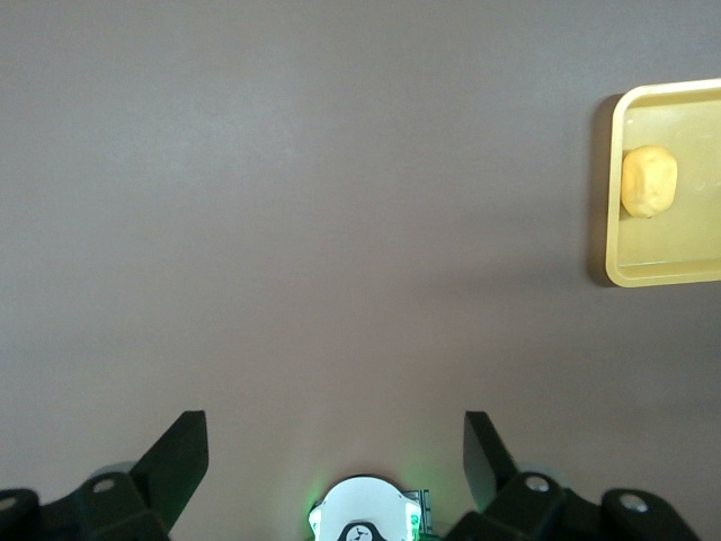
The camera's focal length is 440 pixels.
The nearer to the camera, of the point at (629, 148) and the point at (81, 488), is the point at (81, 488).
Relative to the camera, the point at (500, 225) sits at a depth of 24in.
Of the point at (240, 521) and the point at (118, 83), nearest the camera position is the point at (118, 83).
